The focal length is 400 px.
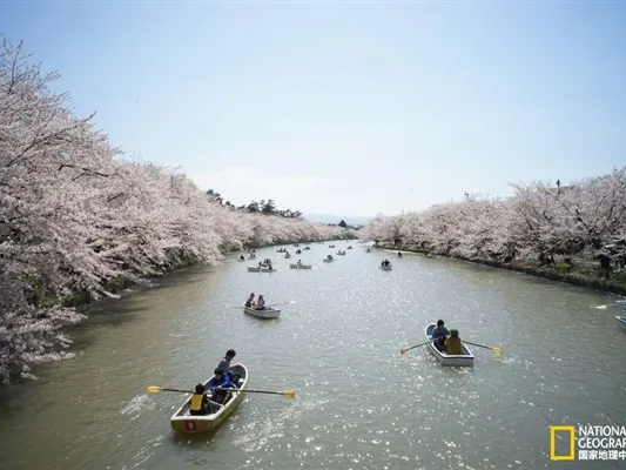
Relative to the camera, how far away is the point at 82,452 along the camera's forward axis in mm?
9624

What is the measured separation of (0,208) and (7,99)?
4.40 m

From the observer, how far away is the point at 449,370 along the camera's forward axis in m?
15.3

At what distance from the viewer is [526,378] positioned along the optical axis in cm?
1465

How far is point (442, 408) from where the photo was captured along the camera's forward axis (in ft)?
40.3

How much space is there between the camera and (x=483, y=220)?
56.3m

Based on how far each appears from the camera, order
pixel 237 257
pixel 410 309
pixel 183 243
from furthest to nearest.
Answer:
1. pixel 237 257
2. pixel 183 243
3. pixel 410 309

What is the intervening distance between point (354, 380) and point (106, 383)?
8.71 meters

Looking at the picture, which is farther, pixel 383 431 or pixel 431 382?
pixel 431 382

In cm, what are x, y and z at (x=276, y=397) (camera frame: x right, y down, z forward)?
(-118, 524, 1282)

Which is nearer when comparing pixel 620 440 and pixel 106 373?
pixel 620 440

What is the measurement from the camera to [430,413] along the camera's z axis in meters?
12.0

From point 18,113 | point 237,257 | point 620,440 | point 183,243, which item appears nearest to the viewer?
point 620,440

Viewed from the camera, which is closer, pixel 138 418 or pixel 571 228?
pixel 138 418

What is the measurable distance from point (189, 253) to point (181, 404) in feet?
111

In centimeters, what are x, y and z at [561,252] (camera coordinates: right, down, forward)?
(2657, 183, 4313)

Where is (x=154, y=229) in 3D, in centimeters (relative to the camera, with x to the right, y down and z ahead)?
(-1033, -34, 2575)

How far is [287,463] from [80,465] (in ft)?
15.7

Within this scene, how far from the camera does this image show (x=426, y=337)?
18528mm

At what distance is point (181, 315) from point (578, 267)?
3764 cm

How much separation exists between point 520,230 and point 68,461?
46922 mm

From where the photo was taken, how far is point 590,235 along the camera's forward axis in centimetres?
3602

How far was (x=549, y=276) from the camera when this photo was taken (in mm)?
39145
